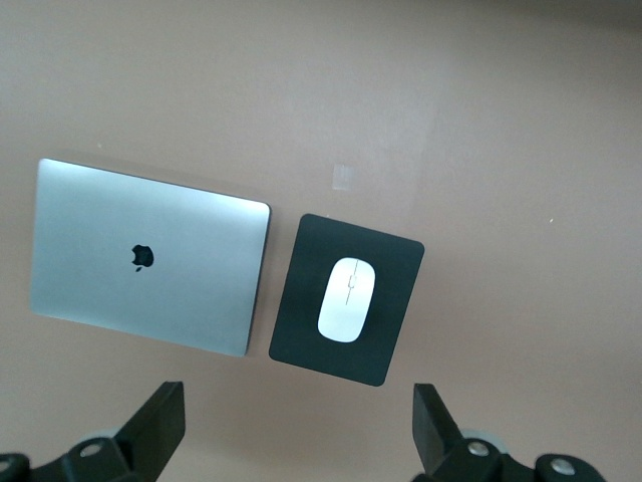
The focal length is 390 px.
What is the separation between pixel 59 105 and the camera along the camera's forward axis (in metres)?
0.489

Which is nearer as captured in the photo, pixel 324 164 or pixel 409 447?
pixel 324 164

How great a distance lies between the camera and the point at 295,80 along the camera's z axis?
46.9cm

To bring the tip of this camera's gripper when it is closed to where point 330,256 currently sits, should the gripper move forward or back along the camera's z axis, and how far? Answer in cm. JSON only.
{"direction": "forward", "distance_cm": 33.9}

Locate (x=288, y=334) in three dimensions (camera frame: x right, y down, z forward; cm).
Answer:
(-4.8, 12.1, 52.6)

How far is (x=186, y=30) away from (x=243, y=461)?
586mm

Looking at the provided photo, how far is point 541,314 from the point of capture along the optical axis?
50.3cm

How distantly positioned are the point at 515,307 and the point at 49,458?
2.327 feet

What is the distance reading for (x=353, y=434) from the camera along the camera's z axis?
1.799 feet

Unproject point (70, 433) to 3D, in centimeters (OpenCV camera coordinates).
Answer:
(-37.7, 27.9, 57.3)

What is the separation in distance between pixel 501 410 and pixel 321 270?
31.4cm

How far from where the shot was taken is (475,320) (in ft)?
1.671

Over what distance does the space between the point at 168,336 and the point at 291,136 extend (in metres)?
0.316

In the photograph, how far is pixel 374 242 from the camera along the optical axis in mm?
497

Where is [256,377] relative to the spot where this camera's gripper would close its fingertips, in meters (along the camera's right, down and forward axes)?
(-0.084, 0.121, 0.376)

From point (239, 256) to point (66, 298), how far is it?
0.251 metres

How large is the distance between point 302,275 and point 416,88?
0.270m

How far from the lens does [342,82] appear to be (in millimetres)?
466

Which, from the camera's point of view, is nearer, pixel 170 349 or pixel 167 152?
pixel 167 152

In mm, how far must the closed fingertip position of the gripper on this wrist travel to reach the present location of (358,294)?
346

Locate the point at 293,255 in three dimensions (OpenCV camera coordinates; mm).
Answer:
(-40, 13, 506)

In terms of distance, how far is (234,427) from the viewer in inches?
21.91

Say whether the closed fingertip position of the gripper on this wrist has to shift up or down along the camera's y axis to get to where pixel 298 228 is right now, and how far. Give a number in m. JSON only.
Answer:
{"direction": "up", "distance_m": 0.084}

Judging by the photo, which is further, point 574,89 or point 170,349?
point 170,349

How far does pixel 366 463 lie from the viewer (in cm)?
55.6
